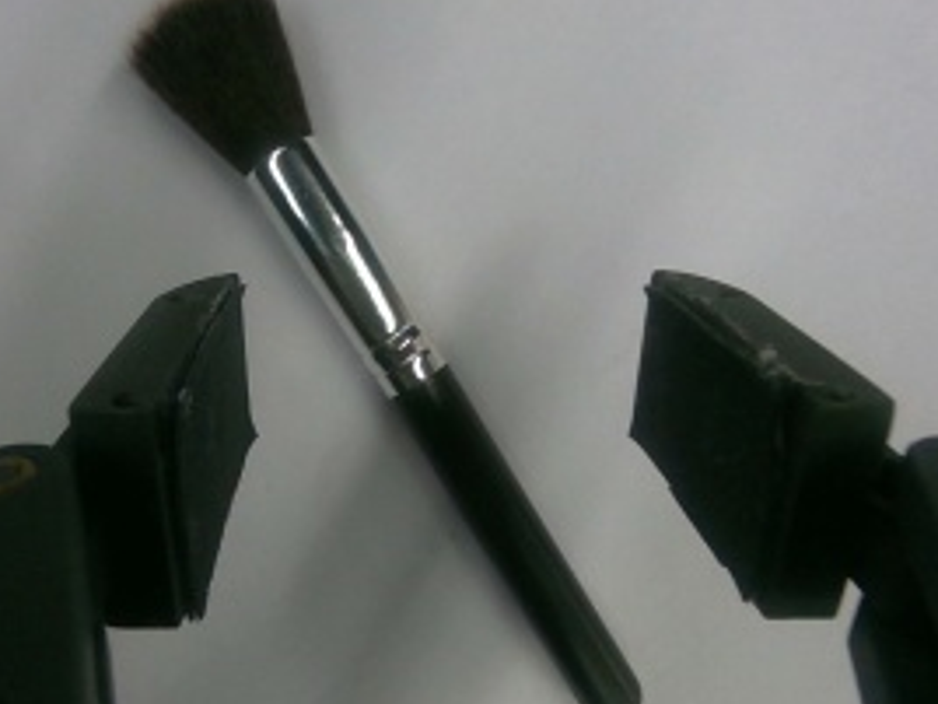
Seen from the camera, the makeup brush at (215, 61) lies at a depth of 13 centimetres.
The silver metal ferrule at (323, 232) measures 1 centimetre across.
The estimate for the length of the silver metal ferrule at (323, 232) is 5 centimetres.
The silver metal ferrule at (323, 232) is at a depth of 13 centimetres.
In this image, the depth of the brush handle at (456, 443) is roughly 13 centimetres.
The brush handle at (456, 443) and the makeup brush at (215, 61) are 8 centimetres apart.
